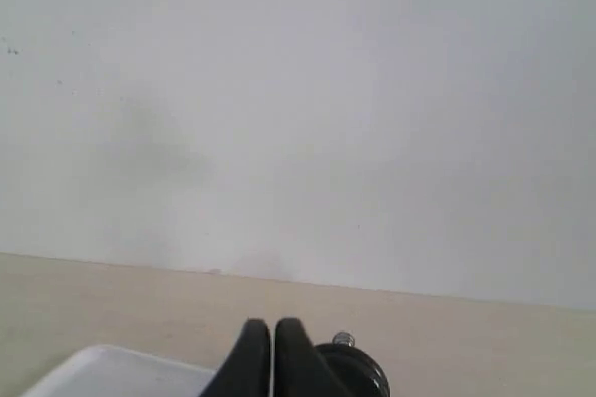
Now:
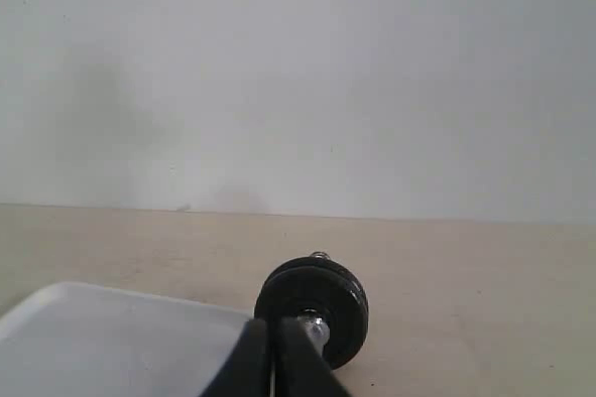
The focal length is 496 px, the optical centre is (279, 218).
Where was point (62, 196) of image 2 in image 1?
[99, 254]
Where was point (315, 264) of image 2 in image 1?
[342, 351]
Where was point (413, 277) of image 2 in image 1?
[435, 358]
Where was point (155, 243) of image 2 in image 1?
[186, 307]
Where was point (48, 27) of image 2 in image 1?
[102, 103]
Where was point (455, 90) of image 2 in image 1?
[479, 177]
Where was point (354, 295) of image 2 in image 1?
[378, 385]
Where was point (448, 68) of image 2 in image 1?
[472, 156]
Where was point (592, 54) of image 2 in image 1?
out of view
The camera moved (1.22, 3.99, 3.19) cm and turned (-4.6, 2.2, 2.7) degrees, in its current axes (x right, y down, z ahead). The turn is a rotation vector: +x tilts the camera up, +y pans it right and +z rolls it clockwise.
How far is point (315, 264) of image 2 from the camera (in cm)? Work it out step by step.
Same point in image 1: (342, 351)
Lens distortion: small
With the camera's turn undone = (342, 351) rotated by (4.6, -2.2, -2.7) degrees = (327, 306)
Shift in y = 306 - 264 = 42 px
Pixels from centre = 306 - 218 = 88 px
Depth = (focal length * move down - pixels from centre * move ahead) / shift = (496 * 3.99 - 88 * 3.19) / 42 = (1979.04 - 280.72) / 42 = 1698.32 / 42 = 40.4 cm
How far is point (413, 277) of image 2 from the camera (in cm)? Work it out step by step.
Same point in image 1: (435, 358)
Lens distortion: small
With the camera's turn undone = (435, 358) rotated by (4.6, -2.2, -2.7) degrees = (417, 308)
Shift in y = 308 - 277 = 31 px
Pixels from centre = 308 - 218 = 90 px
Depth = (focal length * move down - pixels from centre * move ahead) / shift = (496 * 3.99 - 90 * 3.19) / 31 = (1979.04 - 287.1) / 31 = 1691.94 / 31 = 54.6 cm
